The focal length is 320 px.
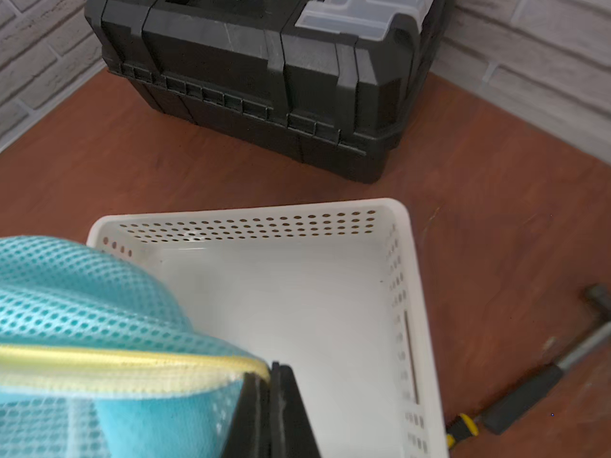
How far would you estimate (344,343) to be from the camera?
34.9 centimetres

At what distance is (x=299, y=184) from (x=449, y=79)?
0.251m

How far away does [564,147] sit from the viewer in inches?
15.81

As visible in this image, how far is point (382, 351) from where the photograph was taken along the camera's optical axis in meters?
0.344

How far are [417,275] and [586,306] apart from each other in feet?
0.600

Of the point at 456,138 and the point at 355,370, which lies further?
the point at 456,138

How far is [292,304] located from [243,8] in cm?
29.8

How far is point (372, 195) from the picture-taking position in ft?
1.328

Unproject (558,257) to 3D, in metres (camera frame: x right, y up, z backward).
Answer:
(0.254, -0.025, -0.363)

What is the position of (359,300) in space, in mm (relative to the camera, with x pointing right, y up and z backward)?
(55, -71, -363)

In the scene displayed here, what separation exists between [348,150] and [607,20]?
267 millimetres

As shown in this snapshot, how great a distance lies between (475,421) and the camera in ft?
1.036

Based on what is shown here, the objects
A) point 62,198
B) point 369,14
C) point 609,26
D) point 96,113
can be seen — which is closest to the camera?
point 369,14

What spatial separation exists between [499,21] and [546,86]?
92 millimetres

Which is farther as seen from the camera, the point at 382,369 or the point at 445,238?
the point at 445,238

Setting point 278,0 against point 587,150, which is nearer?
point 278,0

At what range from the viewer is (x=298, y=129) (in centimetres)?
33.8

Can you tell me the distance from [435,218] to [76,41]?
70.5cm

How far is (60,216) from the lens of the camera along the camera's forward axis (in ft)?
1.473

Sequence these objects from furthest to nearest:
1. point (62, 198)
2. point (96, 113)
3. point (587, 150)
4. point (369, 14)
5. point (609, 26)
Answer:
point (96, 113)
point (62, 198)
point (587, 150)
point (609, 26)
point (369, 14)

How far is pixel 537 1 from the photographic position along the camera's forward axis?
13.96 inches

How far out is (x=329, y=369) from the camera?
0.342 metres

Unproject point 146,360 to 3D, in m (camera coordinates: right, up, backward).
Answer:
(-0.044, -0.033, -0.086)
